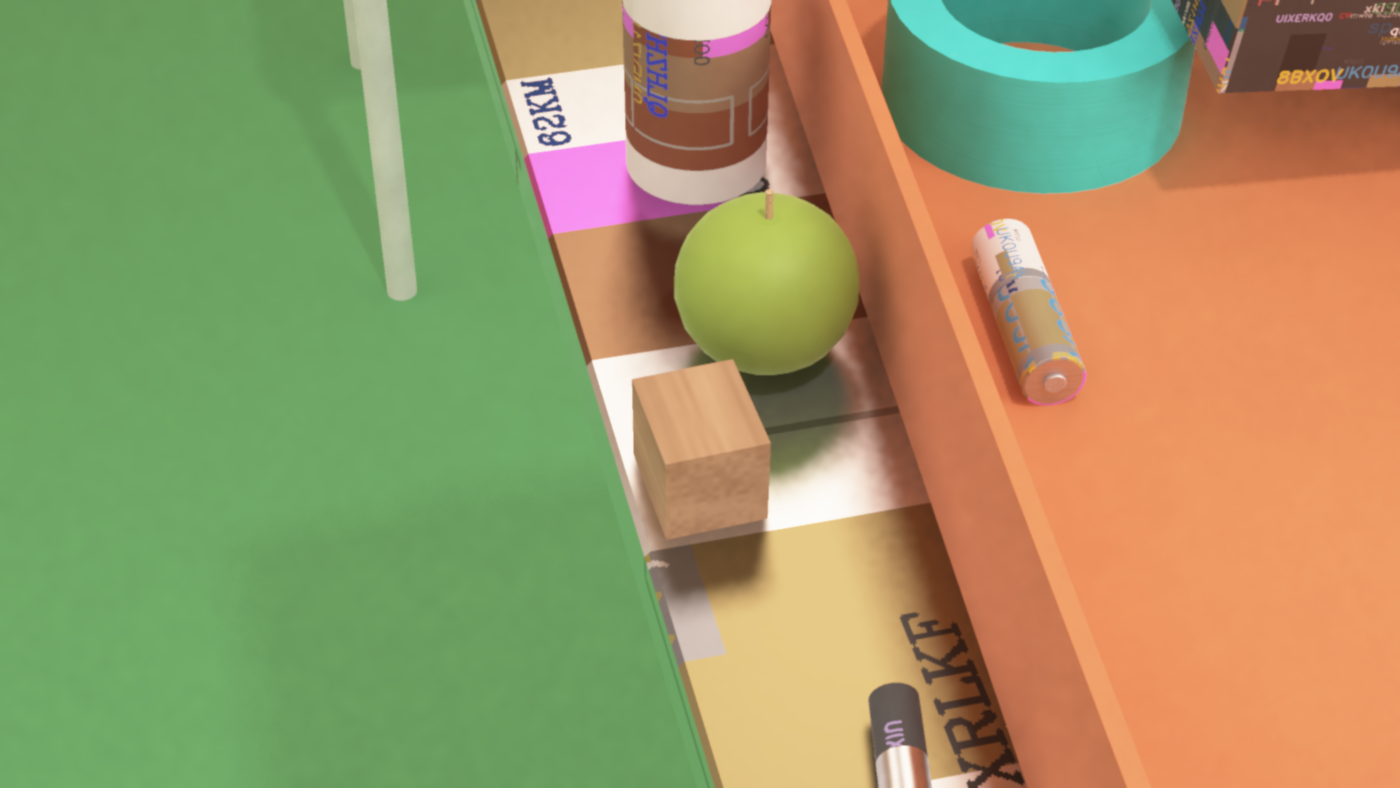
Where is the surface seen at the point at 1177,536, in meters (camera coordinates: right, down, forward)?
(0.144, 0.043, 0.691)

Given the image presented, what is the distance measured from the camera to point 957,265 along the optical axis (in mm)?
784

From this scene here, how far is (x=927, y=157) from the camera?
825 millimetres

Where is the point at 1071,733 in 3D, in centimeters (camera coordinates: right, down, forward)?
(9.3, 8.5, 57.6)

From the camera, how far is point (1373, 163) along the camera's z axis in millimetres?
826

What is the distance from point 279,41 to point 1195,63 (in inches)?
68.26

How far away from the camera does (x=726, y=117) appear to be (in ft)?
2.588

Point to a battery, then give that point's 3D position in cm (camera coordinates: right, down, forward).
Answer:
(1027, 313), at (10.5, -2.6, 73.5)

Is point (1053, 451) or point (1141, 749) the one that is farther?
point (1053, 451)

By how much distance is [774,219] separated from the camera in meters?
0.719

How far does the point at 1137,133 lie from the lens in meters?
0.806

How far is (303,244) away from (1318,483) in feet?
5.316

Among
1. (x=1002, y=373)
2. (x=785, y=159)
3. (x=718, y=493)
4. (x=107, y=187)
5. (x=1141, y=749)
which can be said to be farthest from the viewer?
(x=107, y=187)

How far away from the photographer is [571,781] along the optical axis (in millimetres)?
1747

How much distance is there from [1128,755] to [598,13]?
0.451 meters

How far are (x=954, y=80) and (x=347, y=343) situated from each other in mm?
1380

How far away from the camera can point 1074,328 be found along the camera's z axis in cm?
76.0

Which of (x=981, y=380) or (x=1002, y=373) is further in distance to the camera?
(x=1002, y=373)
